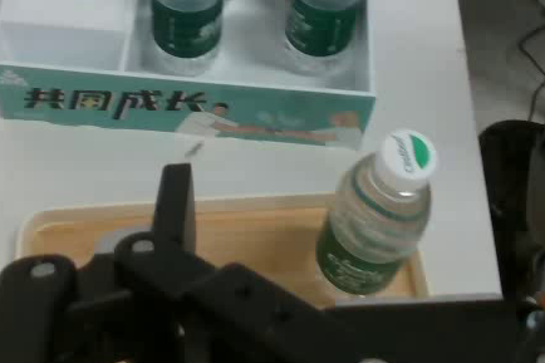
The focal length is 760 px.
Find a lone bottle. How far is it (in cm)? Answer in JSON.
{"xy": [379, 217], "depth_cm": 44.8}
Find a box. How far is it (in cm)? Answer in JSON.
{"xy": [178, 104], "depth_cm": 59.9}
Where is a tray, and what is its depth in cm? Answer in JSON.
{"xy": [248, 234], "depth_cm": 58.1}
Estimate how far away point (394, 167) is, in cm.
42.7
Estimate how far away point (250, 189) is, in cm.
61.2
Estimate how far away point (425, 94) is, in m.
0.675
